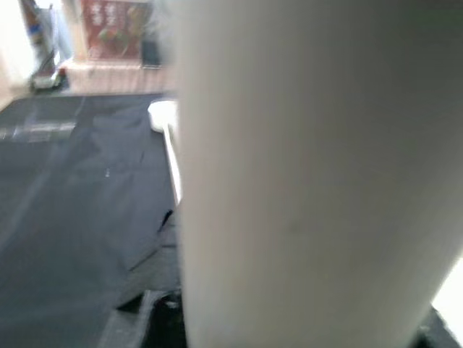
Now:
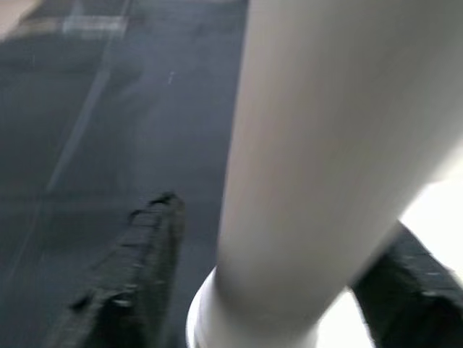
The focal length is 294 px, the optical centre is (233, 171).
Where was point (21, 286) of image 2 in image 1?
out of view
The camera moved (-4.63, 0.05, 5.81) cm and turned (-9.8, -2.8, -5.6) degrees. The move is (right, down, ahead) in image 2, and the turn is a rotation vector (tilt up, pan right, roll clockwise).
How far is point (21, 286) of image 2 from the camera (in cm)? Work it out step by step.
Match in image 1: out of view, so can't triangulate
Depth by eye ~ 16.6 cm
